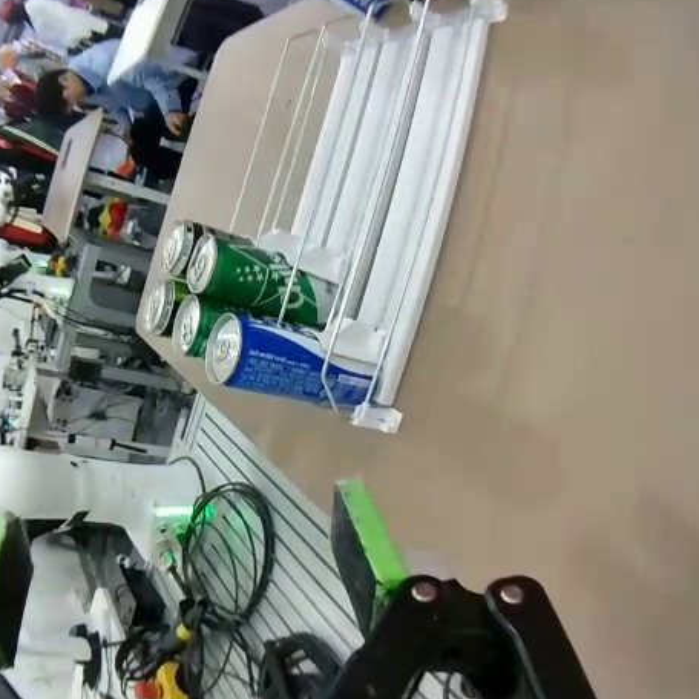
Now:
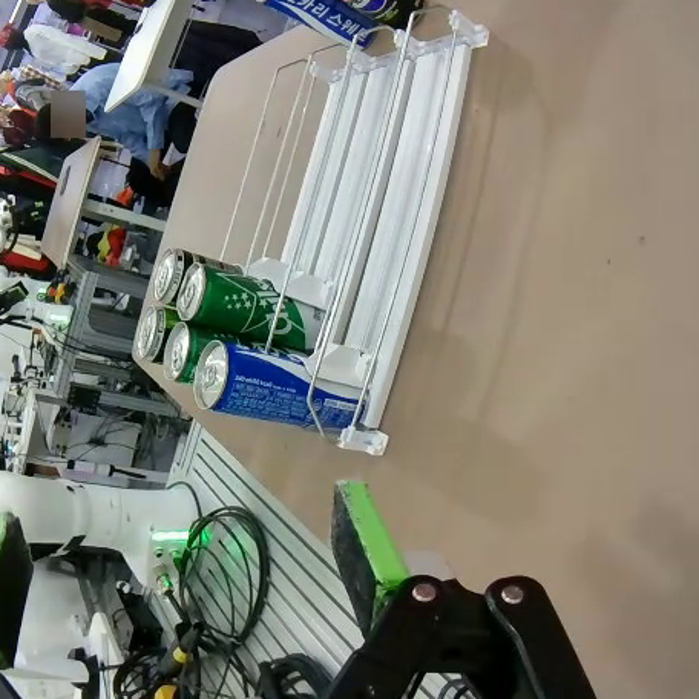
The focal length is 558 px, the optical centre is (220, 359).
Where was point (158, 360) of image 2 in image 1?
[167, 334]
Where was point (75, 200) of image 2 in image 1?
[77, 173]
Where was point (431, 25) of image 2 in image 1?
out of view
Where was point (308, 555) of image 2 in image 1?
[315, 533]
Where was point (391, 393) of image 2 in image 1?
[406, 370]
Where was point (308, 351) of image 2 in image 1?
[321, 326]
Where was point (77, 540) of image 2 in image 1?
[80, 516]
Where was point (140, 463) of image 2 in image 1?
[140, 437]
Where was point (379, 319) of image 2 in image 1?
[393, 294]
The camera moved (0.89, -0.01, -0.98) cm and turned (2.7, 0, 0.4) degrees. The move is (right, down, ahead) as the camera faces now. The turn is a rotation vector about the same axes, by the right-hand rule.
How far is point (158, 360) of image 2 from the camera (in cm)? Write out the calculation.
In image 1: (167, 334)
Lens distortion: small
Corrected for the turn = (167, 334) rotated by (-2.7, 0, -0.4) degrees = (167, 361)
Disparity in x = 167 - 158 = 9 px, too small to triangulate
Estimated depth ≈ 53.1 cm
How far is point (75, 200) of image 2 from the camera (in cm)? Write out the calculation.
In image 1: (77, 173)
Lens distortion: too large to triangulate
Estimated depth ≈ 237.6 cm
